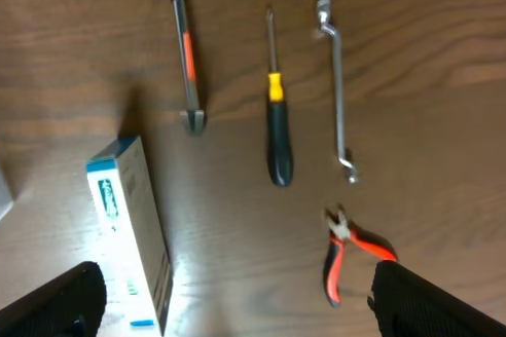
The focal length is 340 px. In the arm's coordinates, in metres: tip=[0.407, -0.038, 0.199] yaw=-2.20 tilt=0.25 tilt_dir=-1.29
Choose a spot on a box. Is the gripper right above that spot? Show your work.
Box: at (117, 172)
Where the gripper would land: (196, 152)
Offset right in the picture ≈ -0.054 m
Offset up in the picture ≈ 0.003 m
Picture right, in the arm's axes = (cos(yaw), sin(yaw)) = (cos(-2.20), sin(-2.20)) = (-0.589, -0.808)
Picture up, in the arm's axes = (-sin(yaw), cos(yaw)) = (0.808, -0.589)
Move = offset right × picture right + offset up × picture up = -0.054 × (-0.589, -0.808) + 0.003 × (0.808, -0.589) = (0.034, 0.042) m
Goal = tip + move = (0.407, -0.038) + (0.034, 0.042) = (0.441, 0.004) m
Distance to move = √(0.034² + 0.042²) = 0.054 m
Lined up (within 0.02 m)? 0.054 ≥ 0.02, so no
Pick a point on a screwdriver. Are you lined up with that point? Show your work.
Screwdriver: at (280, 156)
Where the gripper would land: (196, 152)
Offset right in the picture ≈ 0.070 m
Offset up in the picture ≈ -0.002 m
Picture right, in the arm's axes = (cos(yaw), sin(yaw)) = (cos(-2.20), sin(-2.20)) = (-0.589, -0.808)
Picture up, in the arm's axes = (-sin(yaw), cos(yaw)) = (0.808, -0.589)
Move = offset right × picture right + offset up × picture up = 0.070 × (-0.589, -0.808) + (-0.002) × (0.808, -0.589) = (-0.043, -0.055) m
Goal = tip + move = (0.407, -0.038) + (-0.043, -0.055) = (0.364, -0.093) m
Distance to move = √((-0.043)² + (-0.055)²) = 0.070 m
Lined up (within 0.02 m)? 0.070 ≥ 0.02, so no
